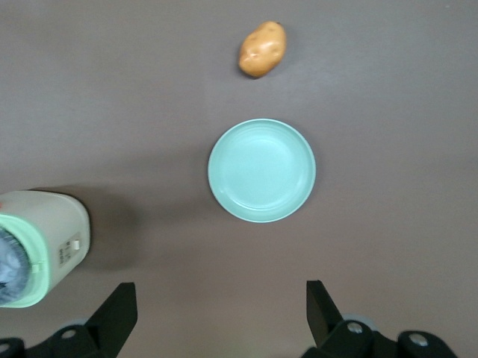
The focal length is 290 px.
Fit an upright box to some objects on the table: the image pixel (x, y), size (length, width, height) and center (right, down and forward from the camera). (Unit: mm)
turquoise plate: [261, 170]; [197, 194, 19]; [44, -14, 555] mm

